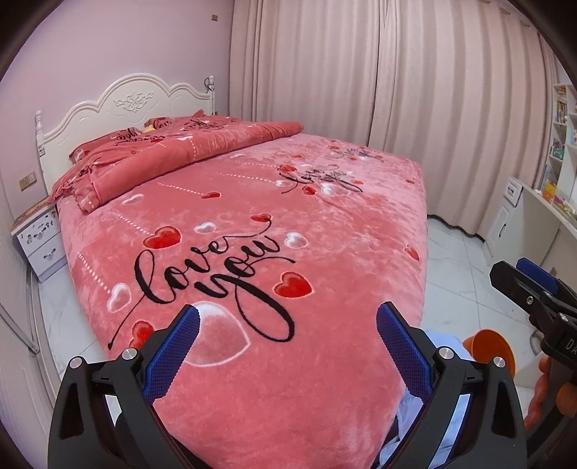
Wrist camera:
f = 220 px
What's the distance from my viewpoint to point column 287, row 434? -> 16.3 cm
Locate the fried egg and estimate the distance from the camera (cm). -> I can't see the fried egg here.
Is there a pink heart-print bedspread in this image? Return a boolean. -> true
